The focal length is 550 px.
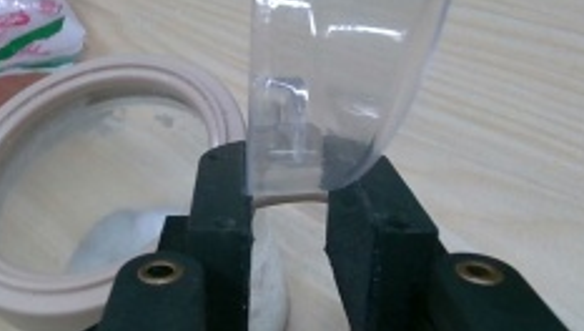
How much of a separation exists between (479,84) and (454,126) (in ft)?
0.094

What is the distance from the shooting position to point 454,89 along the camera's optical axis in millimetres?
257

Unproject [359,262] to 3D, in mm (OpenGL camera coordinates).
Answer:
(10, -14, -83)

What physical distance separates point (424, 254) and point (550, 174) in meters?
0.168

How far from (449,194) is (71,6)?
0.847 ft

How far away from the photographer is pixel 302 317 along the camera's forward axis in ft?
0.647

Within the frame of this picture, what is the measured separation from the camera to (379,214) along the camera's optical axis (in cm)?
8.1

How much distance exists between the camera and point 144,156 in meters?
0.251

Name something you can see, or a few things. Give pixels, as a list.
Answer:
- clear lid [352, 3]

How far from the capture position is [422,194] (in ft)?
0.736

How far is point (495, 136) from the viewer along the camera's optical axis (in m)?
0.238

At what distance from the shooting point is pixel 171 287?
0.215 feet

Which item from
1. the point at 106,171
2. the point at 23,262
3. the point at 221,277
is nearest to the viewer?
the point at 221,277

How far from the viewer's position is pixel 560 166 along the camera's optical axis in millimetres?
226

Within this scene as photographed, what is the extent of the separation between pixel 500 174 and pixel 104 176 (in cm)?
17.1

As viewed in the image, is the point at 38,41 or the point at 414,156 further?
the point at 38,41

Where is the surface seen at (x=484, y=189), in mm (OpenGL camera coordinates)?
(75, -9, -222)

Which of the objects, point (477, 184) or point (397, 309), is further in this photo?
point (477, 184)
